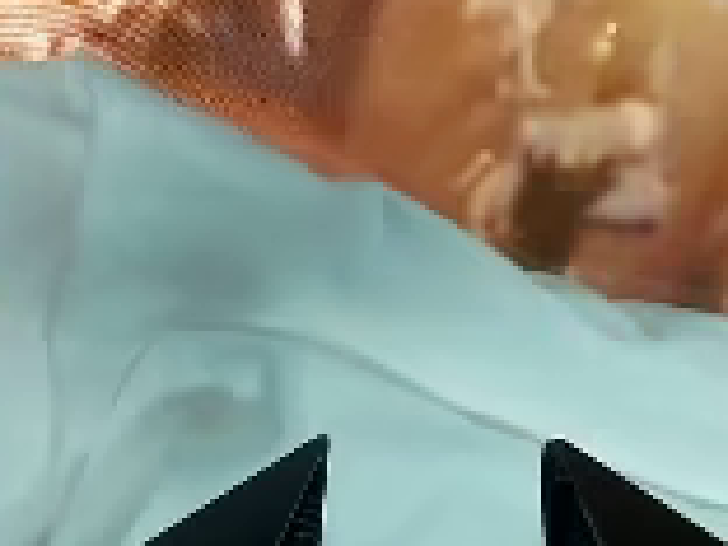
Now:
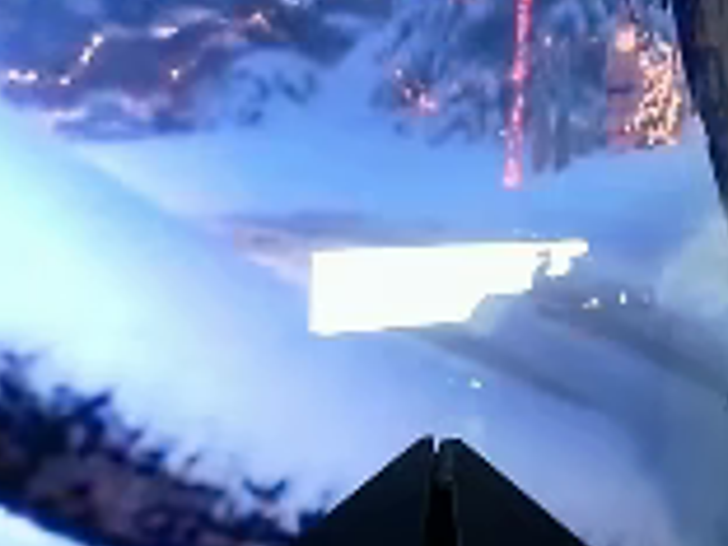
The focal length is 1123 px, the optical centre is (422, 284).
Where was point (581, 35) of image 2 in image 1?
out of view
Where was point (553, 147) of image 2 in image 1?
out of view
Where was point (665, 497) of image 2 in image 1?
out of view
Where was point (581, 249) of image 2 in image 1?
out of view
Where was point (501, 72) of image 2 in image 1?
out of view
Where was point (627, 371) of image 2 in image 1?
out of view
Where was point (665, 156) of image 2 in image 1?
out of view
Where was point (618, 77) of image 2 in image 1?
out of view
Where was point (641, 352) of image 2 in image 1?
out of view
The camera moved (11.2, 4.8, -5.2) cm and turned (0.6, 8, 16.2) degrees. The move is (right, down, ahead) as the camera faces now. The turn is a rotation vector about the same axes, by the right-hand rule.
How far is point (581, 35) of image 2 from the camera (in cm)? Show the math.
Match in image 1: out of view, so can't triangulate
Estimated depth ≈ 50.9 cm
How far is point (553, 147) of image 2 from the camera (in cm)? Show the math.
Match in image 1: out of view, so can't triangulate
Estimated depth ≈ 51.0 cm
